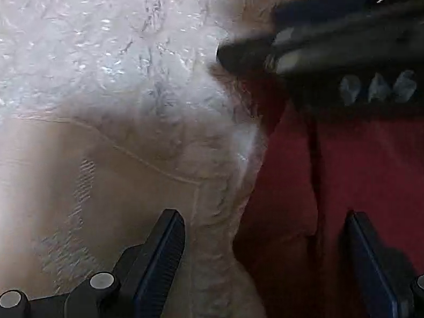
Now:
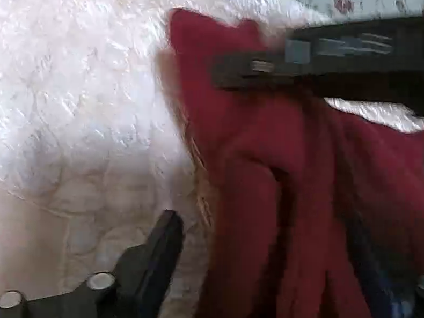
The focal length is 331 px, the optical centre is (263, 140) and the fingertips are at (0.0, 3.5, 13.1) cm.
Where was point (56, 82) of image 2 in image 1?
[169, 36]
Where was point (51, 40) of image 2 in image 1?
out of view
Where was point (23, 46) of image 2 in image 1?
out of view
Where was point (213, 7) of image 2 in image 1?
out of view
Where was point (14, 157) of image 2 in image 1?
[131, 113]
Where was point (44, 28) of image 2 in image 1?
out of view
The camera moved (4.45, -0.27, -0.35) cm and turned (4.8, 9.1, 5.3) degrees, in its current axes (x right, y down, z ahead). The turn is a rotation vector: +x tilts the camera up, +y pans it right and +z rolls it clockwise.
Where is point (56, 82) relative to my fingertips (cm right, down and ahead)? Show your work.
In image 1: (169, 36)
Lens distortion: too large to triangulate
Estimated depth ≈ 17.9 cm
Right of the camera ≈ -13.3 cm
Down from the camera ≈ -3.7 cm
Offset = (right, down, depth) - fingertips = (-13.3, -3.7, 17.9) - (0.0, 3.5, 13.1) = (-13.3, -7.2, 4.8) cm
Between the fingers? no
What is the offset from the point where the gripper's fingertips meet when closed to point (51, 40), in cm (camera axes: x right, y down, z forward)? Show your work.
In image 1: out of view, so can't triangulate
Estimated depth ≈ 19.1 cm
Right of the camera ≈ -15.0 cm
Down from the camera ≈ -7.1 cm
Offset = (right, down, depth) - fingertips = (-15.0, -7.1, 19.1) - (0.0, 3.5, 13.1) = (-15.0, -10.6, 6.0) cm
Between the fingers? no
